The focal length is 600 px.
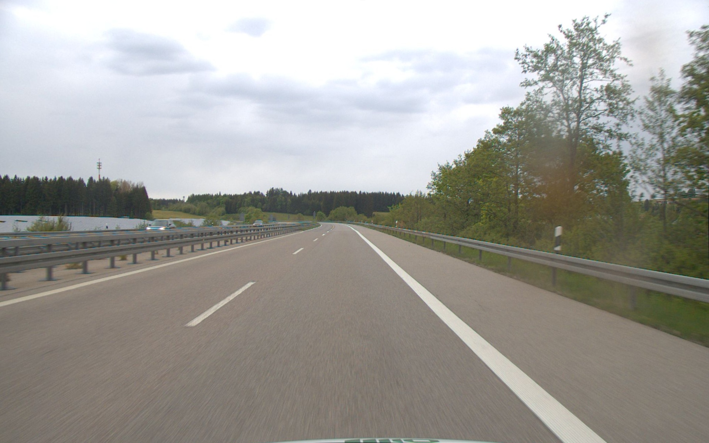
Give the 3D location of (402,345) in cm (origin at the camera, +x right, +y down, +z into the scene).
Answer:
(53, 154, 751)

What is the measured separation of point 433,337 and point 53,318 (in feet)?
18.8

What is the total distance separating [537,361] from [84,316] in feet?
22.1

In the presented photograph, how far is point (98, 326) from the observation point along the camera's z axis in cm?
846

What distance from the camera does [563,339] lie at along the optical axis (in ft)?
26.0

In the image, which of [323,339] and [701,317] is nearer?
[323,339]

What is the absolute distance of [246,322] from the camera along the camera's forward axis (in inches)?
354

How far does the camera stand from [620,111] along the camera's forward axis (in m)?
30.5

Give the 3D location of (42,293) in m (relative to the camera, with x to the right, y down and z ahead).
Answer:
(-6.47, 1.47, 12.12)

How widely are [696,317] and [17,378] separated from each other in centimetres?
958

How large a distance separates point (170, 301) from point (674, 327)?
8522mm

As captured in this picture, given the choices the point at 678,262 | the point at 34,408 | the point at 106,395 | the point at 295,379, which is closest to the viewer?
the point at 34,408

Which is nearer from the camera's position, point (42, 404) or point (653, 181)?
point (42, 404)

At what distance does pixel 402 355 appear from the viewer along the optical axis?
6920mm

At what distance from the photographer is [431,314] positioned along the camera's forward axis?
985 centimetres

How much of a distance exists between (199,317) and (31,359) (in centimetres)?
316

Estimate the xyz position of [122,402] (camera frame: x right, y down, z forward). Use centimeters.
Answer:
(-198, 147, 498)

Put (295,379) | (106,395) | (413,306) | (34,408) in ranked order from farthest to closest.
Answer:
1. (413,306)
2. (295,379)
3. (106,395)
4. (34,408)

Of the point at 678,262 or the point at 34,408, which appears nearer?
the point at 34,408

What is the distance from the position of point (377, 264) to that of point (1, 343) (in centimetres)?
1449

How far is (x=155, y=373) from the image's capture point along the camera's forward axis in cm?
597

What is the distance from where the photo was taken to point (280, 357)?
6.64 meters

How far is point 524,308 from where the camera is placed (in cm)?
1073
